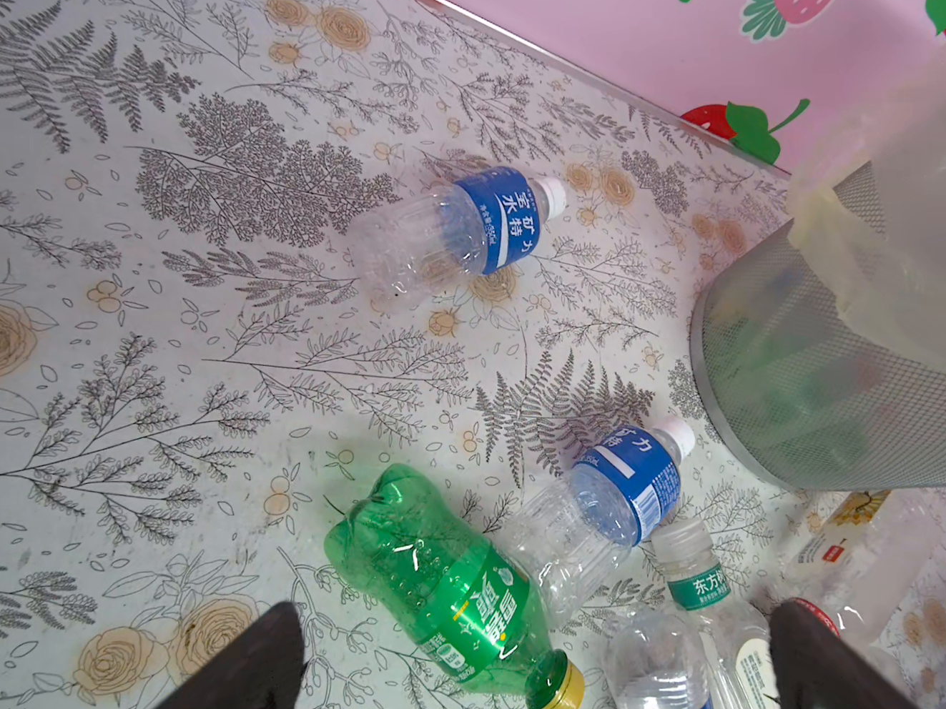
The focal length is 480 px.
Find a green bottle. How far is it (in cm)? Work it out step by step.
Location: (462, 598)
Edges: (355, 502), (580, 703)
Size in pixels = √((580 - 355)² + (703 - 502)²) = 302 px
True size ≈ 16.3 cm
Depth = focal length · true size / size in pixels = 480 · 16.3 / 302 = 25.9 cm
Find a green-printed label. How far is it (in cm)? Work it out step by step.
Location: (696, 592)
Edges: (674, 600), (725, 579)
Size in pixels = √((725 - 674)² + (600 - 579)²) = 55 px
True size ≈ 3.8 cm
Depth = focal length · true size / size in pixels = 480 · 3.8 / 55 = 33.2 cm
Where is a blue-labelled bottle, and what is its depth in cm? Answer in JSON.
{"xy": [439, 238], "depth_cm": 29.5}
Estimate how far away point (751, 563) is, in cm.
40.3
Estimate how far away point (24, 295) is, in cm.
25.1
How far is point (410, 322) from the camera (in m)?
0.34
